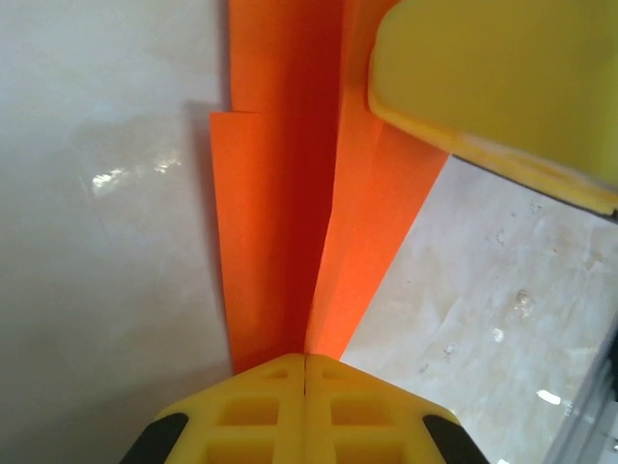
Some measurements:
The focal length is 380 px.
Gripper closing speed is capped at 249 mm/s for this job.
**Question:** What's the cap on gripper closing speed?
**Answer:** It's capped at 249 mm/s.

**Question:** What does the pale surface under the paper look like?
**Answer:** It's glossy and off-white with faint marbled mottling and some bright glints.

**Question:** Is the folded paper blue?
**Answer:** No, it's bright orange.

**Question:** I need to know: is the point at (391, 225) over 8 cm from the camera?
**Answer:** Yes.

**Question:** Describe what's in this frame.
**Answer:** Yellow gripper fingers are at the end of a folded orange paper piece on a shiny pale surface, with a rounded yellow object at the upper right.

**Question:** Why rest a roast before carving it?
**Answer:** Resting helps the meat hold on to its juices when it's cut.

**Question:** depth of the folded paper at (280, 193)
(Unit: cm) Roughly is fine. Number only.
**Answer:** 9

